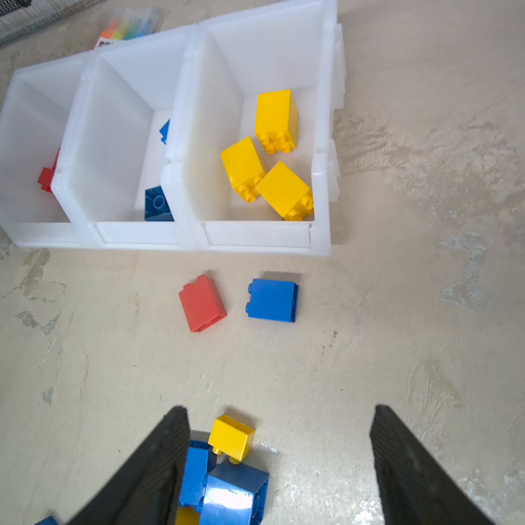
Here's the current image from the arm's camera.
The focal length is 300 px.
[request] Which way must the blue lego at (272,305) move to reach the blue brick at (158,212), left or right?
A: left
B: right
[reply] A
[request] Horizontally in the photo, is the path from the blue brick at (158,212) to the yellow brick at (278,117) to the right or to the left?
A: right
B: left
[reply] A
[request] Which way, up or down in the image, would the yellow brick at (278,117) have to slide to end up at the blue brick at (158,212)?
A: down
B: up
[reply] A
